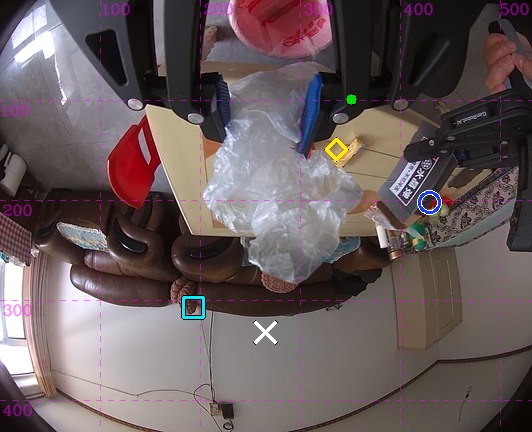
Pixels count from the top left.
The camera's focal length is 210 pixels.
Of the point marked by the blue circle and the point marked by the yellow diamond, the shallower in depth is the point marked by the blue circle.
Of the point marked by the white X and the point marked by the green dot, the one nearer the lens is the point marked by the green dot.
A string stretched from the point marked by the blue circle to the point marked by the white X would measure 2.22 m.
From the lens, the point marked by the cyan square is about 1.73 m away.
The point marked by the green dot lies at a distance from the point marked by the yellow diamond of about 0.43 m.
